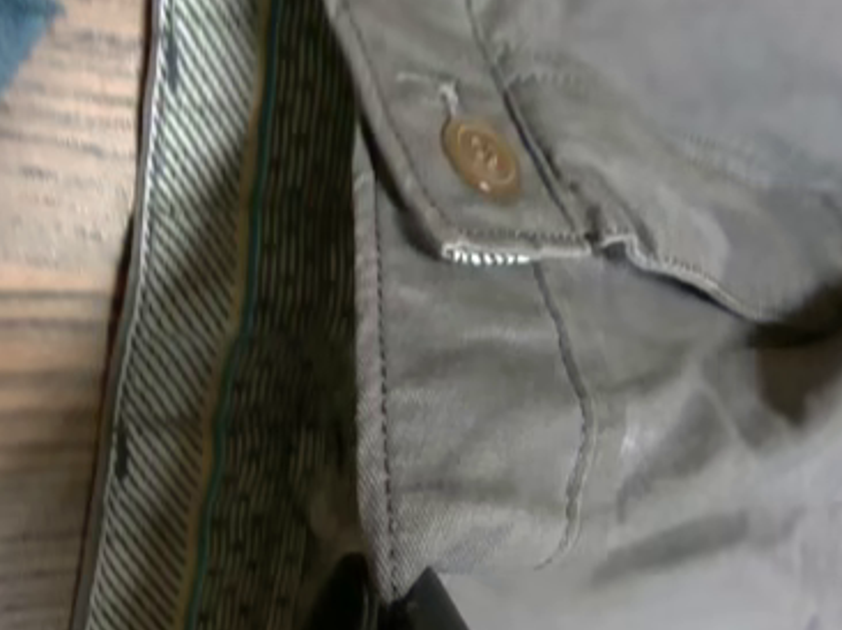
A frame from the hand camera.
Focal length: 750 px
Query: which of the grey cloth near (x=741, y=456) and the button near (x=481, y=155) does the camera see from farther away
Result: The grey cloth.
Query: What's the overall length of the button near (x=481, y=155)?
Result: 2.2 cm.
